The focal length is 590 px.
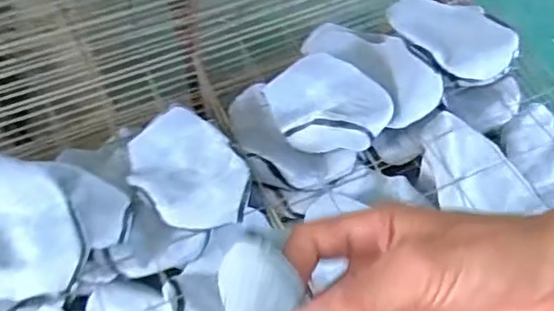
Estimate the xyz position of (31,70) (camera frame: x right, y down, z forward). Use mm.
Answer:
(-493, -170, 1187)

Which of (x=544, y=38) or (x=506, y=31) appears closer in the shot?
(x=506, y=31)

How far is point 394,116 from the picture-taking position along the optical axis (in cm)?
105.2

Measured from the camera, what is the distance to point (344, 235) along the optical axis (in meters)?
0.30

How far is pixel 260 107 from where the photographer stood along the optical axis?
1.14 m

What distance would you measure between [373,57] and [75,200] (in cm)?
62.4

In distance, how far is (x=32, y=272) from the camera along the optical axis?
90.0cm

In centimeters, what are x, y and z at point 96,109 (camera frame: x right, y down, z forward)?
(-39.0, -9.9, 127.9)

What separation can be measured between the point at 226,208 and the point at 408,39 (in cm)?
51.0

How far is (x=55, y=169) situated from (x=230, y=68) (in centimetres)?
43.0

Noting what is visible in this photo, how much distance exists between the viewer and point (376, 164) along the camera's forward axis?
107.5cm

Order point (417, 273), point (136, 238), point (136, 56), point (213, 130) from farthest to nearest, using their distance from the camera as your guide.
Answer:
1. point (136, 56)
2. point (213, 130)
3. point (136, 238)
4. point (417, 273)

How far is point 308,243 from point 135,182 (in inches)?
30.67

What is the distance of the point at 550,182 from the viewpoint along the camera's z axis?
1008 millimetres

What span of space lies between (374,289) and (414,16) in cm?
107.4

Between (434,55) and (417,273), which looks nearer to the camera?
(417,273)

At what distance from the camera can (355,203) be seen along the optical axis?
1.05 metres

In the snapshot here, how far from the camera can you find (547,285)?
26.0 centimetres

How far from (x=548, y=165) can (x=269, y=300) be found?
880 millimetres

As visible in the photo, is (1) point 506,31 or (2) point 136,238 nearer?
(2) point 136,238

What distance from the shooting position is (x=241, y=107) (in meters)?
1.19

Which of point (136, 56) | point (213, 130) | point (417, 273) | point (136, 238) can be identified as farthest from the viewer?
point (136, 56)

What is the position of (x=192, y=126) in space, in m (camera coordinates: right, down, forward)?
(-0.157, -0.054, 1.098)
